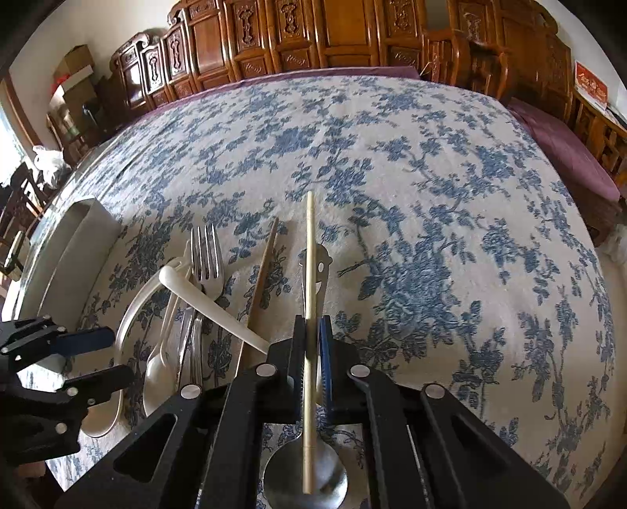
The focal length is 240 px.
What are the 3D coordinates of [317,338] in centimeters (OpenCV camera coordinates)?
(0.3, 3.7, 11.6)

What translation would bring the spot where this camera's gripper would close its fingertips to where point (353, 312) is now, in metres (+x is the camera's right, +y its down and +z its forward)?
(0.023, -0.008, 0.008)

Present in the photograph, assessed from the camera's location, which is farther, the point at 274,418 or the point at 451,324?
the point at 451,324

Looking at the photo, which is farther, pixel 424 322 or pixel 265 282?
pixel 265 282

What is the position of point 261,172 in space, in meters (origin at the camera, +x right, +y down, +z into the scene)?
(-0.050, -0.090, 0.222)

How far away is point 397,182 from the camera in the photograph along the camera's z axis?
7.40 inches

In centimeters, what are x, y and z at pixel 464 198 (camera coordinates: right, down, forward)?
(13.0, -5.6, 17.0)

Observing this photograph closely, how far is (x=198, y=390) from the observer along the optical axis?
0.07m

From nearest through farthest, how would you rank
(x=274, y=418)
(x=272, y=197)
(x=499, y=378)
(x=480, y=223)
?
(x=274, y=418) < (x=499, y=378) < (x=480, y=223) < (x=272, y=197)

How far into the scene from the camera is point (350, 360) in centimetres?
8.9

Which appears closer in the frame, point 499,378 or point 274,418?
point 274,418

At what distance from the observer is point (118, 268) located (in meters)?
0.19

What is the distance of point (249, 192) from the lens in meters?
0.21

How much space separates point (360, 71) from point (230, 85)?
62.4 centimetres

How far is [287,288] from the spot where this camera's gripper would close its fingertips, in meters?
0.04

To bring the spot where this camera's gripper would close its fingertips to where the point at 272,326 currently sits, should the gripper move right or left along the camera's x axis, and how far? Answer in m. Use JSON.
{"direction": "left", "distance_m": 0.025}

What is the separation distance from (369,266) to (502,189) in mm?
165

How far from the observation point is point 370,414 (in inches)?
2.39

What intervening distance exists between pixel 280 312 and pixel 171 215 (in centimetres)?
16.5

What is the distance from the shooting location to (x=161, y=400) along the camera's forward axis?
0.11m

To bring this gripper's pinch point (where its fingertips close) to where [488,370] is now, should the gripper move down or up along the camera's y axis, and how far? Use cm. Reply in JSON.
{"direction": "down", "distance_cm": 2.5}

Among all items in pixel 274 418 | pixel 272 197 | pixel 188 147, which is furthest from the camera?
pixel 188 147

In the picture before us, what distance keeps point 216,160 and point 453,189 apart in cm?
25.5

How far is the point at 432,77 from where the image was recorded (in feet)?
1.86

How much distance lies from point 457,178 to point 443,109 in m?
0.18

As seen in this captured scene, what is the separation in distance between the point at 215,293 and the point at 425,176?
0.20m

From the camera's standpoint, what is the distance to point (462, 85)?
0.40 meters
